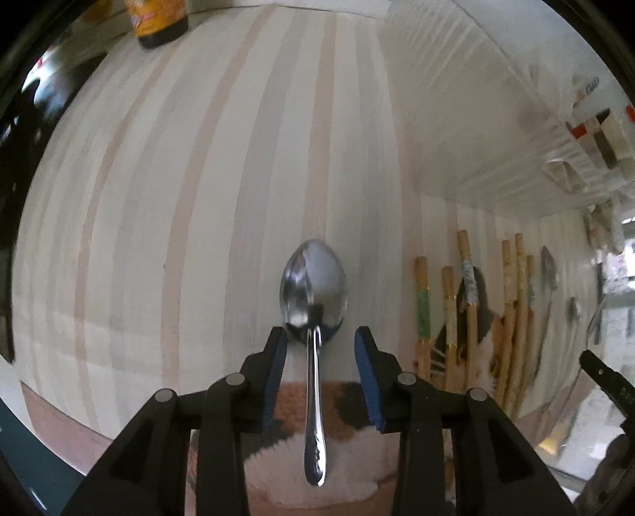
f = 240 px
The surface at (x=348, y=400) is 0.0 cm above the table.
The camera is 13.3 cm above the table.
